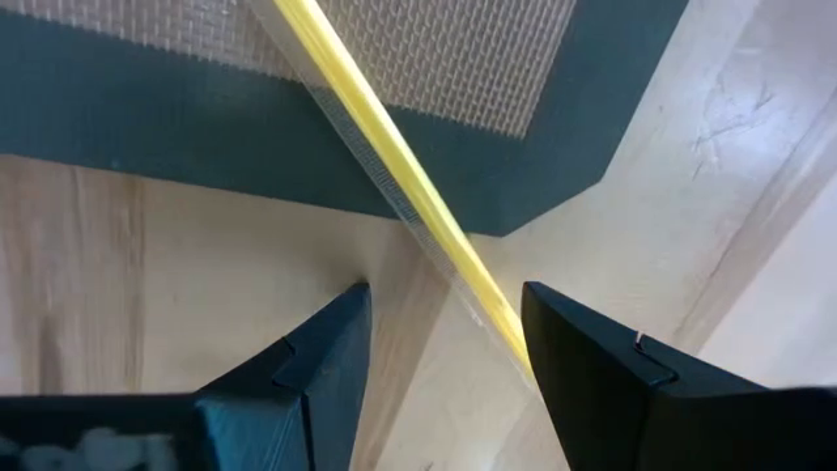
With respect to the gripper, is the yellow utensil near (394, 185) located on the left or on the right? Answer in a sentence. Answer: To grasp the yellow utensil near (394, 185), the jaws have to slide left.
